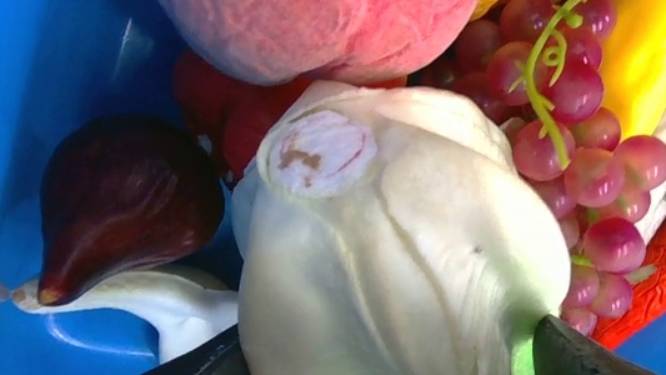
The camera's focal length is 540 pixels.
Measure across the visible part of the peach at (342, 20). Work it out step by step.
Real size ≈ 5.6 cm
Endpoints: (173, 20), (467, 20)
Size in pixels = 467 − 173 = 294 px
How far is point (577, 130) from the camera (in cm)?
16.2
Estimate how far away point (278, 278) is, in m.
0.104
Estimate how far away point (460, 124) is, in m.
0.119
